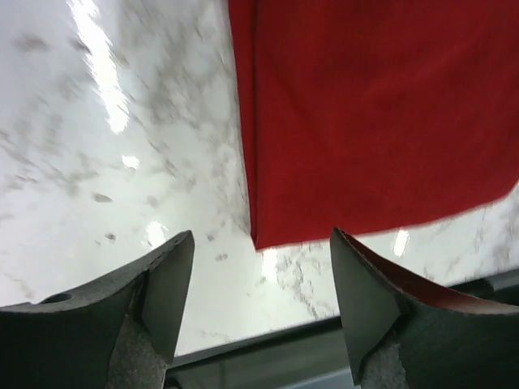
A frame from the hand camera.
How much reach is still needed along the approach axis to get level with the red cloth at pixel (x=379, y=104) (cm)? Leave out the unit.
10.2
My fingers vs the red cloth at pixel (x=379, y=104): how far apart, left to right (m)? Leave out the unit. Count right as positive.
0.079
